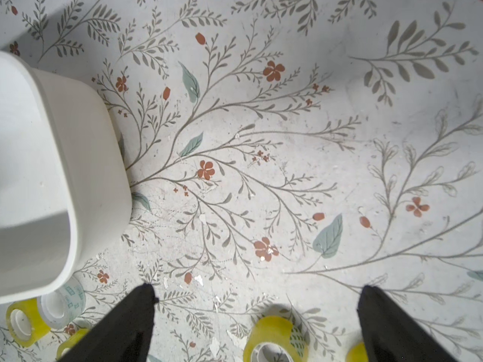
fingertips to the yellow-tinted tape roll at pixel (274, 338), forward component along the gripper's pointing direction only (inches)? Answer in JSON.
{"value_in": 1.9}

